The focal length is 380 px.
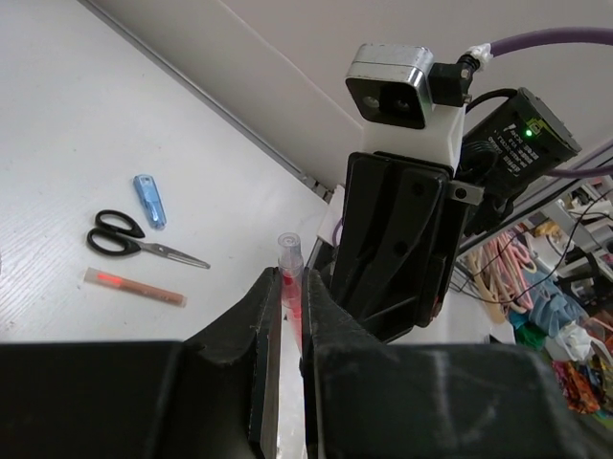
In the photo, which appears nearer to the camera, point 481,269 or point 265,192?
point 265,192

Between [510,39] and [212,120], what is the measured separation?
61.1cm

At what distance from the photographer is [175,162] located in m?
0.598

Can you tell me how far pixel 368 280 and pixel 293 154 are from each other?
2.175 feet

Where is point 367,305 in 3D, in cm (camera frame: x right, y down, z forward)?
(3.0, 3.7, 19.6)

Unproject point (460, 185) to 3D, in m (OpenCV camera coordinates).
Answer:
(0.080, -0.027, 0.198)

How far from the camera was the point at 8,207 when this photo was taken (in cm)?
41.2

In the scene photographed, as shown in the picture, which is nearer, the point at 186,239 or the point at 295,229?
the point at 186,239

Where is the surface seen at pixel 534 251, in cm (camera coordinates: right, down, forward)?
(80.3, 6.1, 132.3)

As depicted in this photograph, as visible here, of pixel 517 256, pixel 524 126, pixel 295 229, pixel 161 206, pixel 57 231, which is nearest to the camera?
pixel 524 126

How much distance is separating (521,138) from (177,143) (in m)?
0.535

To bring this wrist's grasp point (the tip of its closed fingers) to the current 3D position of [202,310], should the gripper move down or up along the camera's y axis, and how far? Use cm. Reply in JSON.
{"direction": "down", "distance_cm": 8.2}

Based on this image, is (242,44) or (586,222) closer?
(242,44)

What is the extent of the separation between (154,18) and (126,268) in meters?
0.540

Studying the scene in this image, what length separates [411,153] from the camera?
8.45 inches

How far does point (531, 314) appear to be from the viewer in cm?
126.0

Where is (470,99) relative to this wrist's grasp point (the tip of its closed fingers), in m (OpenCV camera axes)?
(0.088, -0.085, 0.041)

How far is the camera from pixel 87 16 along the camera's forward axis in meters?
0.663

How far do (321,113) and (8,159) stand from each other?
0.519 metres

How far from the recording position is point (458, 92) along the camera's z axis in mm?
185

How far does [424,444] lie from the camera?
30mm

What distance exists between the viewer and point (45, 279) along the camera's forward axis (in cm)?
39.6

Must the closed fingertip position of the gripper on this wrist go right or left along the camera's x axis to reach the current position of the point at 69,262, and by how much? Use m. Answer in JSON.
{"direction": "left", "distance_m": 0.265}

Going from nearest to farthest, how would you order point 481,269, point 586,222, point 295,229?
1. point 295,229
2. point 586,222
3. point 481,269

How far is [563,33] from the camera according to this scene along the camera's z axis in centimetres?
18.2

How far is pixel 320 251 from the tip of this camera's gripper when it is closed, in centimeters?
53.5

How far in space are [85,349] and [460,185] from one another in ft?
0.641
